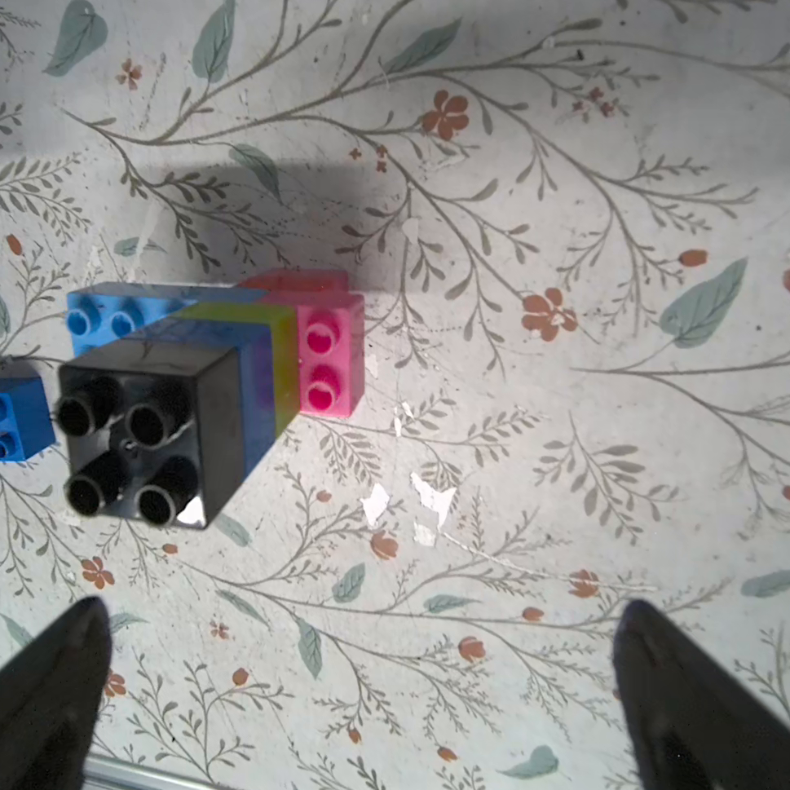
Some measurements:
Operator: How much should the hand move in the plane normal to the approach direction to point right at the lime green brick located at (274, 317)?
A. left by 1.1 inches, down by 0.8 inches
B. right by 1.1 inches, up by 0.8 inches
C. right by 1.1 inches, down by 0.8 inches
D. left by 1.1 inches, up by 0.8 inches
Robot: D
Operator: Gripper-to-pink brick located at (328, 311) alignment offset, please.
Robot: Left by 0.5 inches, up by 0.7 inches
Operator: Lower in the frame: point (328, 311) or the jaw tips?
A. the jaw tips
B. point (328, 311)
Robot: A
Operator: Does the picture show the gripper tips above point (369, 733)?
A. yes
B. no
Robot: A
